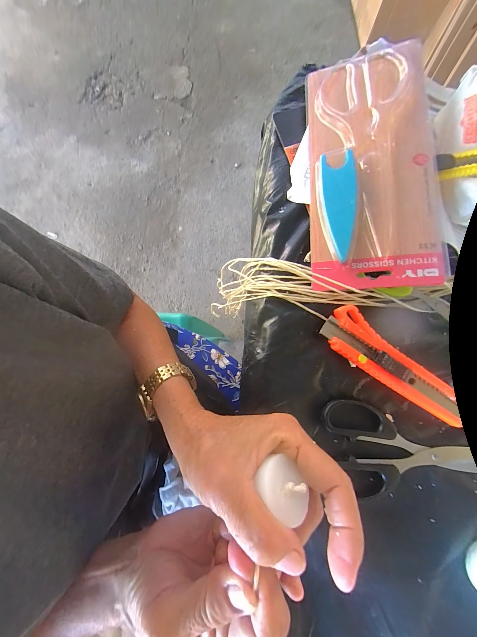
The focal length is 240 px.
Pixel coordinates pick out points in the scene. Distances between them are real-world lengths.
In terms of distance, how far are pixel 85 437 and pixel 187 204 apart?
3.535 ft

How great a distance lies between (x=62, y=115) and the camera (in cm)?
129.0

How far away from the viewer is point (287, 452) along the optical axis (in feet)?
0.465

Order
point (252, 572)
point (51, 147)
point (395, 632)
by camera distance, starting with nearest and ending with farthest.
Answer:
point (252, 572)
point (395, 632)
point (51, 147)

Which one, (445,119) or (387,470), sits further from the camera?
(445,119)

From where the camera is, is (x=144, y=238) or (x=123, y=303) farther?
(x=144, y=238)

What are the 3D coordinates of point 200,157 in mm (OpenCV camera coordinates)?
(-170, -724, 1084)

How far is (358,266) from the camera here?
0.711 feet

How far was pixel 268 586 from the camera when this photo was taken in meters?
0.125

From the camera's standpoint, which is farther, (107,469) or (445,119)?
(445,119)

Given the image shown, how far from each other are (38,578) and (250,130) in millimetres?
1464

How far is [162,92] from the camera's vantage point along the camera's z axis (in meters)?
1.217

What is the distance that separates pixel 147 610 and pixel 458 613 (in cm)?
22.9

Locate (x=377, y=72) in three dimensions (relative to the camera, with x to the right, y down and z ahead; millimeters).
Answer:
(137, -242, 237)

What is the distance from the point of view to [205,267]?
1.039 m

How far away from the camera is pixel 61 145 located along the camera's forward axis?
3.975ft

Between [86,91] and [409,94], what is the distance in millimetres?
1835

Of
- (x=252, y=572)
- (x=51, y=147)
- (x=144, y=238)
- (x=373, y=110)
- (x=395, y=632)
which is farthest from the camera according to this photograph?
(x=51, y=147)

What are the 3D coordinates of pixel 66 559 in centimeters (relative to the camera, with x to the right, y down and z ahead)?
(-12.6, 17.7, 17.7)

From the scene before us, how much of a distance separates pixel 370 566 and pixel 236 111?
5.006 feet

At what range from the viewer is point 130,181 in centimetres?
113.5

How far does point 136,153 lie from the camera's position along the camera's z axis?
119.9 centimetres

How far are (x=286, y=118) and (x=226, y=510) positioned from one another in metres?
0.359
